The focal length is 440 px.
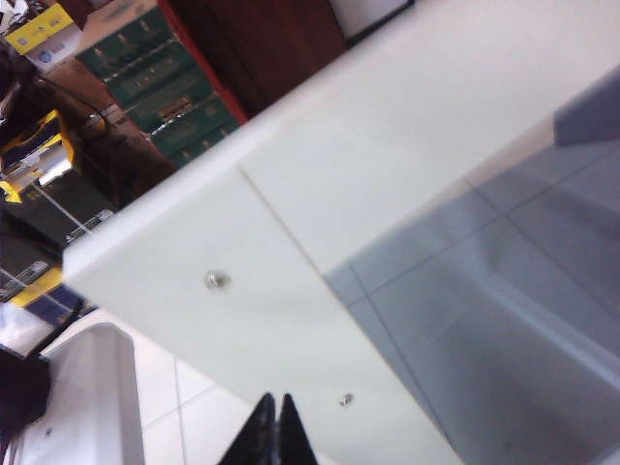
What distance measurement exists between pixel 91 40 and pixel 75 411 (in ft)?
3.290

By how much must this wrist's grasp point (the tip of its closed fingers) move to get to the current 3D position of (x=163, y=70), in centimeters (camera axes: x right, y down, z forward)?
(-36.9, -43.6, 100.2)

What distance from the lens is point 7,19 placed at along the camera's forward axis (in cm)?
112.8

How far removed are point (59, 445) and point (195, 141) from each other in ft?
3.392

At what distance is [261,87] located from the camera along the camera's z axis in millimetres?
1651

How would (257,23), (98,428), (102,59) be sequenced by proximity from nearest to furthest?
(98,428) < (102,59) < (257,23)

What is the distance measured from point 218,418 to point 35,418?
2.372ft

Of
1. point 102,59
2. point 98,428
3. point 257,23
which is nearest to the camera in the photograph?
point 98,428

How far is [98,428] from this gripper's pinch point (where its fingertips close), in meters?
0.232

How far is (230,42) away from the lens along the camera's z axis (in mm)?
1526

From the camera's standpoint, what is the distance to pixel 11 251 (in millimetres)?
1399

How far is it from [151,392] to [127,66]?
800 mm

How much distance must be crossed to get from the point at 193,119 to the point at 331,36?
677 millimetres

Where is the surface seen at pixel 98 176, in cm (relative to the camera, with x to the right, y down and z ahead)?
(-64.6, -16.2, 131.7)

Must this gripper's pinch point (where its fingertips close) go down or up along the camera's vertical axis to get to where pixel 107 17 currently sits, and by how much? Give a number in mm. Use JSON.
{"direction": "up", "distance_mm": 580}

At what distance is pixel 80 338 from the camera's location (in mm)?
335

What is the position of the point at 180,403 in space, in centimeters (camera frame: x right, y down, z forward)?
(-31.7, 40.5, 104.0)

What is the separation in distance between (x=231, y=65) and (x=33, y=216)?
0.809m

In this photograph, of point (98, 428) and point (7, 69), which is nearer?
point (98, 428)

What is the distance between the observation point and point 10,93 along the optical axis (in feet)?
4.027

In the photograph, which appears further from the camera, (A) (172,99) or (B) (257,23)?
(B) (257,23)

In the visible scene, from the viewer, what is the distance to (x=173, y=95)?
44.74 inches

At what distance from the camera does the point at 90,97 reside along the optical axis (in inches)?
50.09

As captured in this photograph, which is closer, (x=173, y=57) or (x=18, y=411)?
(x=18, y=411)

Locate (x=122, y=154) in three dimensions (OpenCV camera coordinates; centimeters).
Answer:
(-61.1, -24.3, 140.2)

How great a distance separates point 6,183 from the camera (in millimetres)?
1210
